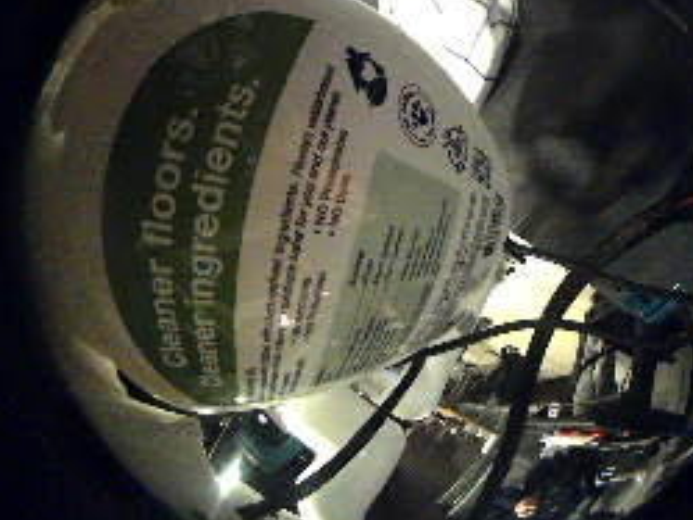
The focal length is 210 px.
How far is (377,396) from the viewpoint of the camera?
0.29 m

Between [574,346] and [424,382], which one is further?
[574,346]

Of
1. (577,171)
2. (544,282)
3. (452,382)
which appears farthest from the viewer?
(452,382)

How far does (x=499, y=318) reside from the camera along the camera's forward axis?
1469 millimetres

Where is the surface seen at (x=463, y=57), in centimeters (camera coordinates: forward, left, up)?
(10.2, -8.9, 16.9)

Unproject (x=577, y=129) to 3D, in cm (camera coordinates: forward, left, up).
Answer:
(8.3, -19.8, 10.4)

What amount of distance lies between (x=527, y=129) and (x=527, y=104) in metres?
0.03

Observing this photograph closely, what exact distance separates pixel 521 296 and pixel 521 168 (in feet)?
4.79

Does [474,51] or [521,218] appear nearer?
[474,51]

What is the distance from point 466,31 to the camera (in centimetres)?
8.2

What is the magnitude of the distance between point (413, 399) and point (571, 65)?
1.398ft

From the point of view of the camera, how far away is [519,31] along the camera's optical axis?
0.06 metres

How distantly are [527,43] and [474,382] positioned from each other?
287.2cm

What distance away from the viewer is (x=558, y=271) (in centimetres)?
81.7

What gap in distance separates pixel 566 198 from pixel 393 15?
0.28 m

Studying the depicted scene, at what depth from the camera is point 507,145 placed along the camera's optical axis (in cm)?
14.9

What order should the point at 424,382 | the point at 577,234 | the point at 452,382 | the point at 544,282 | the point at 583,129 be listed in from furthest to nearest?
1. the point at 452,382
2. the point at 544,282
3. the point at 424,382
4. the point at 577,234
5. the point at 583,129

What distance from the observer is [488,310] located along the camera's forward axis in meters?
1.50

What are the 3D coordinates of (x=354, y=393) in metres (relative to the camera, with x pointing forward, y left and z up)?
(0.301, -0.002, -0.202)

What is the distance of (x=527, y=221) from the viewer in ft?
0.60

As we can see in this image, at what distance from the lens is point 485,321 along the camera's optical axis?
4.963 ft

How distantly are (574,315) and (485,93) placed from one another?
5.382ft

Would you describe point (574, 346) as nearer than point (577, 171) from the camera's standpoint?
No
